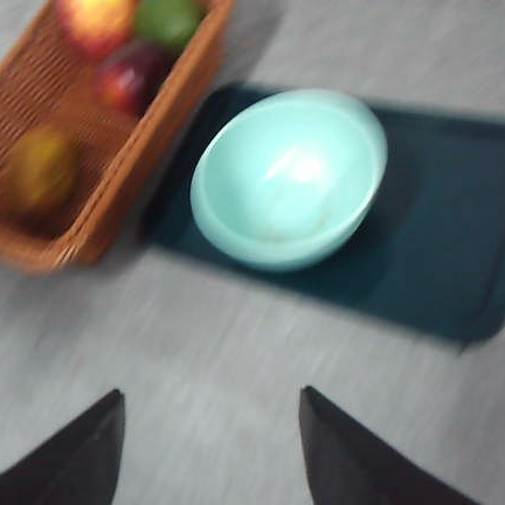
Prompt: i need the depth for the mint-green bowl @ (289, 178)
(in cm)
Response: 39.2 cm

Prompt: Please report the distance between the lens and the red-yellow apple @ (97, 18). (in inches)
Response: 18.0 in

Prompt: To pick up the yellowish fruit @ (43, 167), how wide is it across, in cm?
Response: 5.7 cm

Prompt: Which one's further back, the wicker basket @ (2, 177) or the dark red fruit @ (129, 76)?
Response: The wicker basket

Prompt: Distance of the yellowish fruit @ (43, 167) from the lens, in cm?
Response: 43.4 cm

